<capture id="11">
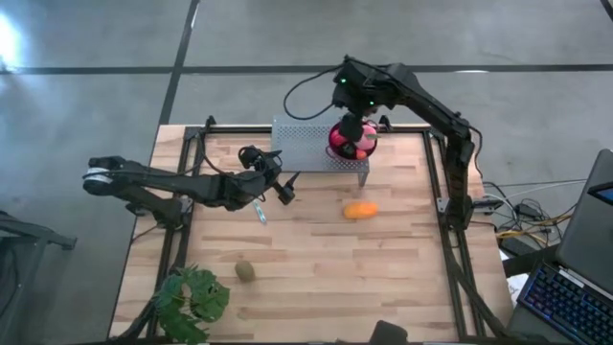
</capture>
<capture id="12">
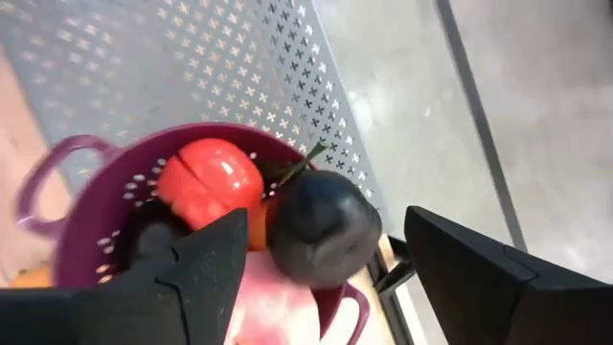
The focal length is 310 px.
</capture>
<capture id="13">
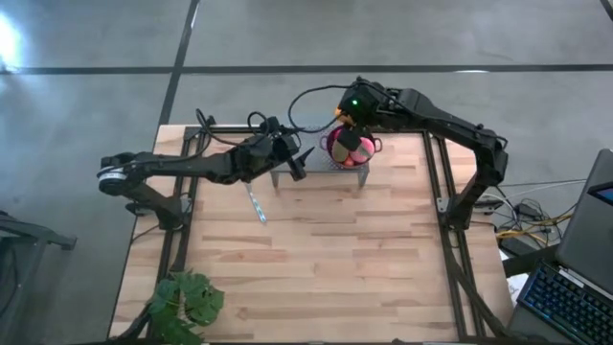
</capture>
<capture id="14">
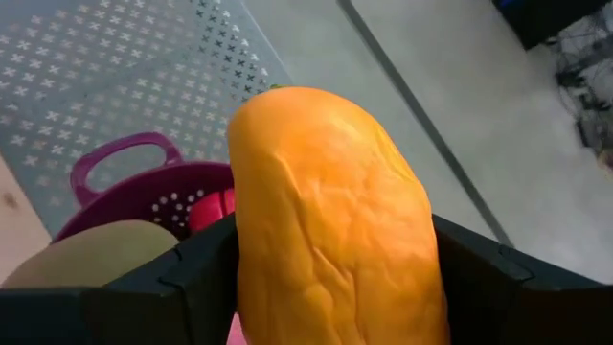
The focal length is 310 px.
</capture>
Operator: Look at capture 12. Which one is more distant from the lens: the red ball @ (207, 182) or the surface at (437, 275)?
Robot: the red ball @ (207, 182)
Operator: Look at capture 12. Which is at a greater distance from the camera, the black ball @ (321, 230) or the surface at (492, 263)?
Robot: the black ball @ (321, 230)
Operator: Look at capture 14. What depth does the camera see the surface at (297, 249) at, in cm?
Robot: ~6.7 centimeters
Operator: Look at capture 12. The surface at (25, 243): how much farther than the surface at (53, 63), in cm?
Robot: ~10.6 centimeters
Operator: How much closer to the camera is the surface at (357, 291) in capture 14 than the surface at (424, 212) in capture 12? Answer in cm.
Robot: 3.3 centimeters
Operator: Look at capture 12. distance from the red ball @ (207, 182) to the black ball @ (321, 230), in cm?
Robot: ~6.3 centimeters
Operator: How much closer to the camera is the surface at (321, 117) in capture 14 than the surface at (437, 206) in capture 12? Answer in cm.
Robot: 136.8 centimeters
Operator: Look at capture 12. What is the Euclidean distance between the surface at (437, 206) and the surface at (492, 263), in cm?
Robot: ~150.4 centimeters
